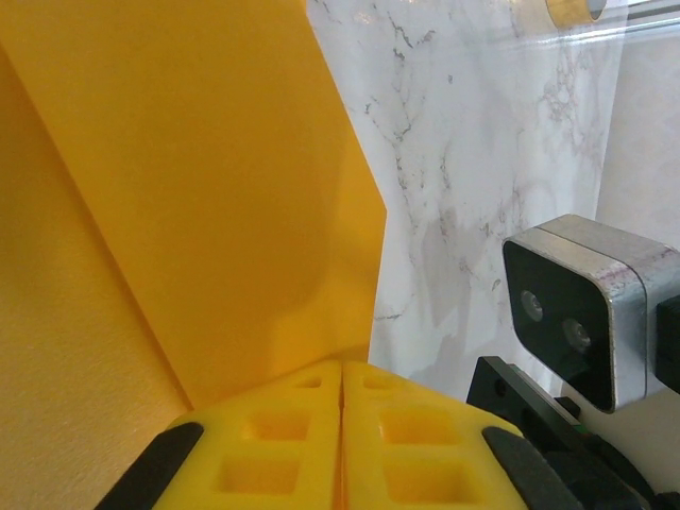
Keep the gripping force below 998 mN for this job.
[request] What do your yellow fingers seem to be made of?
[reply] Flexible plastic or rubber
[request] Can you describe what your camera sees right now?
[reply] A large, flat orange-yellow item with a crease or edge running across it fills the left side, next to a white marble-patterned surface with grey veins. Two yellow gripper fingers meet at the bottom, and a silver device with a black face and two lenses is on the right. Part of a round yellowish object shows at the top right.
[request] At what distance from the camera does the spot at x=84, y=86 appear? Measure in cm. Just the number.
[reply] 6.1
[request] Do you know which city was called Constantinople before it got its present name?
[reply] Istanbul
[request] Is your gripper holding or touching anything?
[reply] It's at the orange sheet-like item; contact is unclear
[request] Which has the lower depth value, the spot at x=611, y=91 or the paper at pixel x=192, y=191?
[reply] paper at pixel x=192, y=191
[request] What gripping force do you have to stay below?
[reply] 998 mN
